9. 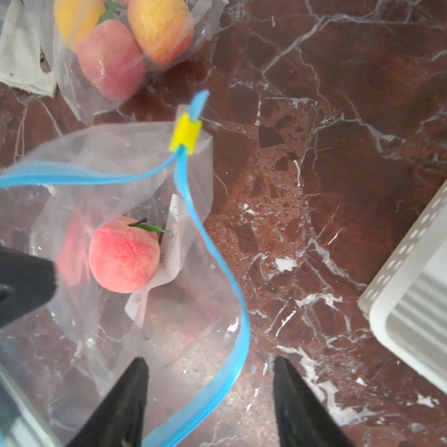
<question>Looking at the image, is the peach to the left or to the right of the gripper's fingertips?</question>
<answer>Left</answer>
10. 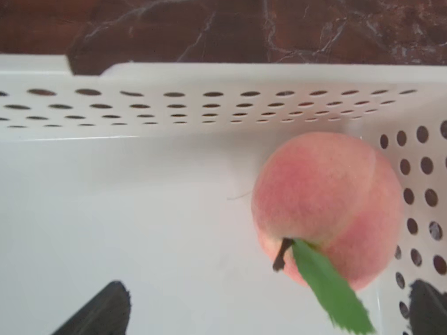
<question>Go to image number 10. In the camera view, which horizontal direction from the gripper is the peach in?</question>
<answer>Right</answer>
